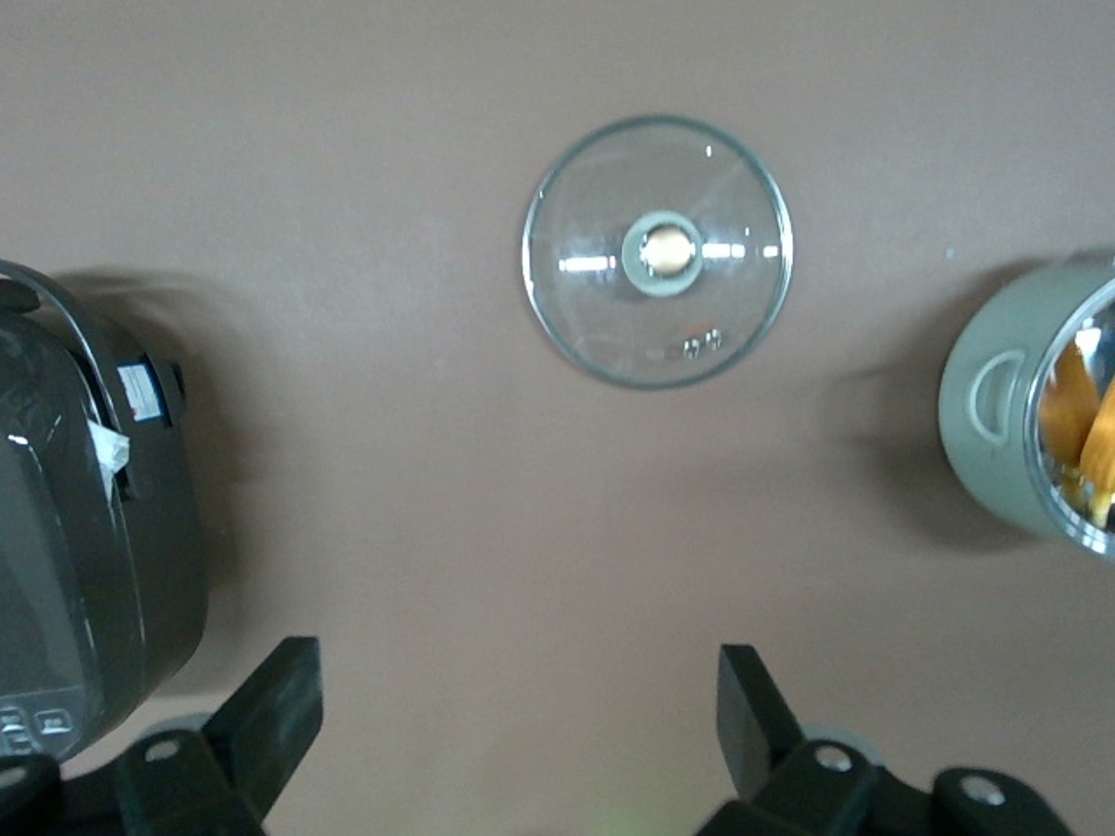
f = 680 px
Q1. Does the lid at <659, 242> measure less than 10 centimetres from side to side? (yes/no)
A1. No

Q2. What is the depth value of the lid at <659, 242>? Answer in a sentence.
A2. From the viewpoint of this photo, the lid at <659, 242> is 0.594 metres away.

